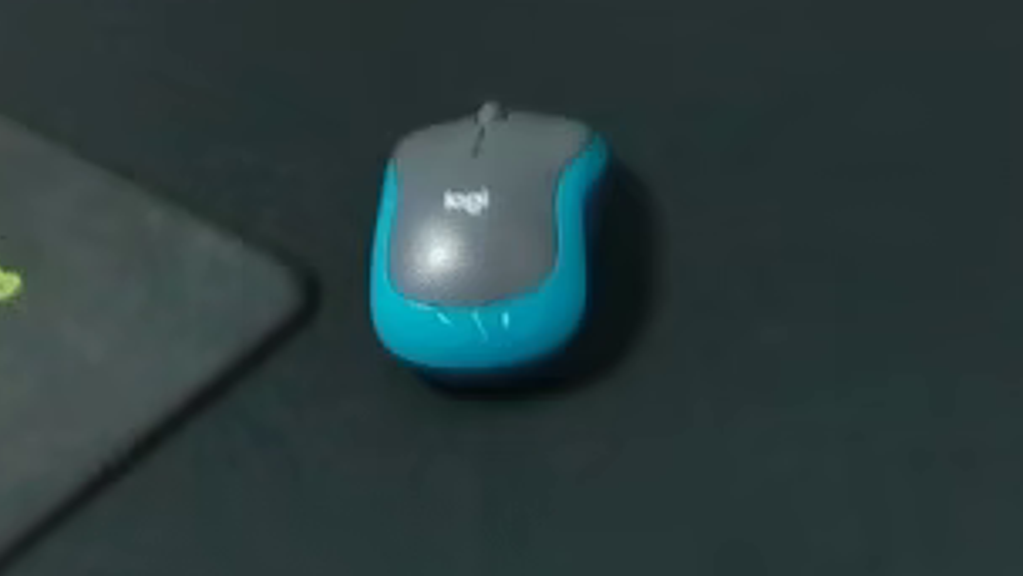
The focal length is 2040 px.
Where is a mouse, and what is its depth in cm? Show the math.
Position in the image: (486, 240)
Opposite edges: (376, 231), (590, 257)
Size in the image = sqrt((590 - 376)**2 + (257 - 231)**2) = 216 px
True size ~ 5.5 cm
Distance = focal length * true size / size in the image = 2040 * 5.5 / 216 = 51.9 cm
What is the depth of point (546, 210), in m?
0.505
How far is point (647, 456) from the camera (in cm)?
49.0
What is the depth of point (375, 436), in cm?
50.3
